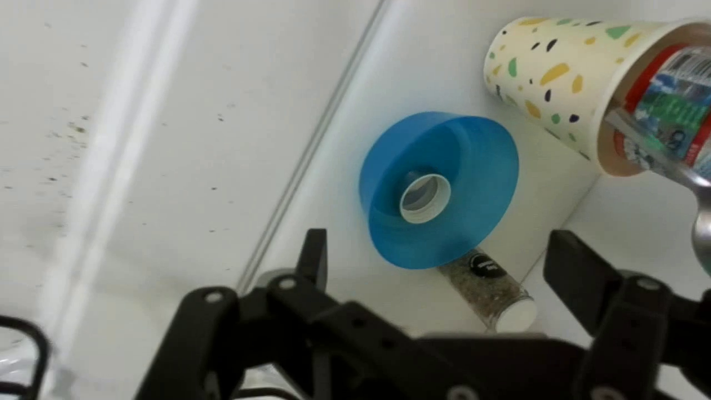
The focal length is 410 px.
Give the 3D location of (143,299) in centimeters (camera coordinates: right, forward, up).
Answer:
(-15.2, 28.9, -6.9)

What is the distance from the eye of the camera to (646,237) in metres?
0.36

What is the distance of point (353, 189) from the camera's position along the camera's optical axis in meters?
0.30

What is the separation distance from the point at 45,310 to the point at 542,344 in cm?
31.6

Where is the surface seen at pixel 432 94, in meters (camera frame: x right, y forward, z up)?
(0.052, 0.284, 0.075)

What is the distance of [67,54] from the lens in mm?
215

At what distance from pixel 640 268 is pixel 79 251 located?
439mm

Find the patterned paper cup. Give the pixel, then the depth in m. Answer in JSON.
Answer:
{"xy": [555, 78], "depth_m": 0.228}

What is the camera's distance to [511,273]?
1.401ft

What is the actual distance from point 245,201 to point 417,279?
182 mm

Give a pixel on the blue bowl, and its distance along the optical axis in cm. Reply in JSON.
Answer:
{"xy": [477, 172], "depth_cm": 31.4}

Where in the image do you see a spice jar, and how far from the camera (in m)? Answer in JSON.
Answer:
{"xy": [483, 286], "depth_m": 0.315}

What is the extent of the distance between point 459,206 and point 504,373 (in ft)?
0.82

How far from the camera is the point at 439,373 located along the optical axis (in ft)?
0.24

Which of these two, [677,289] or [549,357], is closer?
[549,357]

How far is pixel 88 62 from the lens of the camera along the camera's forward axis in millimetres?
220

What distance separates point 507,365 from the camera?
87mm

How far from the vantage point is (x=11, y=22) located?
201 millimetres

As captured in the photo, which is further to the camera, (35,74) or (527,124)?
(527,124)

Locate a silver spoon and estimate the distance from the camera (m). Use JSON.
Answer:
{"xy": [661, 158], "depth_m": 0.180}

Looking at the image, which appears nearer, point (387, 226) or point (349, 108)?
point (349, 108)
